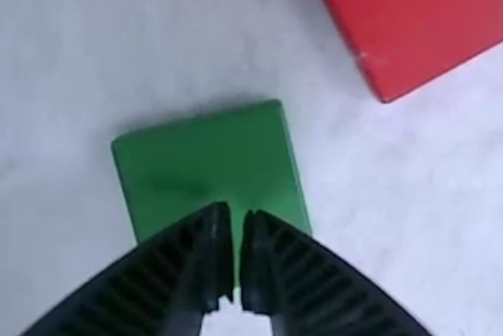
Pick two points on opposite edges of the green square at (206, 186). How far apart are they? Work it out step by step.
Actual size ≈ 3.5 cm
Endpoints: (127, 205), (296, 165)
Size in pixels = √((296 - 127)² + (205 - 165)²) = 174 px
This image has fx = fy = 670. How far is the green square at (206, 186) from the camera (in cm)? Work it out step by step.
Distance from the camera = focal length · actual size / size in pixels = 670 · 3.5 / 174 = 13.5 cm
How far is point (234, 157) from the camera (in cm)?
13.5
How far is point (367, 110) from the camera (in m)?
0.138
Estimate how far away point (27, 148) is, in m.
0.137
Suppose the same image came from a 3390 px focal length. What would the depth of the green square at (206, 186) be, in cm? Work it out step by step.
Distance from the camera = focal length · actual size / size in pixels = 3390 · 3.5 / 174 = 68.2 cm
